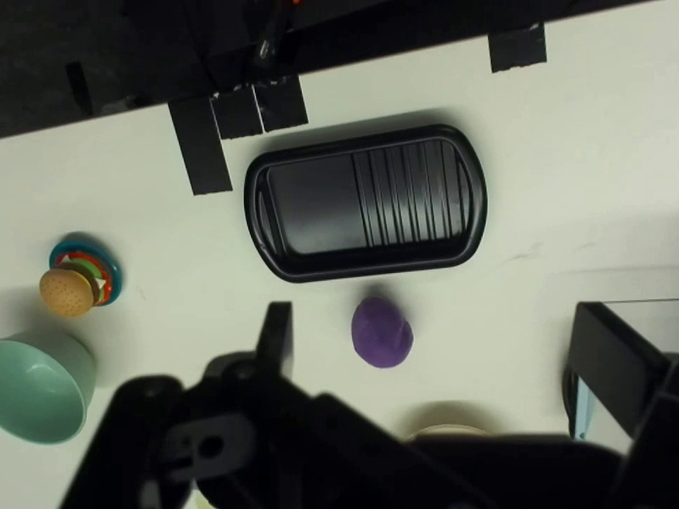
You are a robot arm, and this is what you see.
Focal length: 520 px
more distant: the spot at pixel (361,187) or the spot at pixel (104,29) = the spot at pixel (104,29)
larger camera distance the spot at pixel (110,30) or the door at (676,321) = the spot at pixel (110,30)
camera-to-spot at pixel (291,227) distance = 60.5 cm
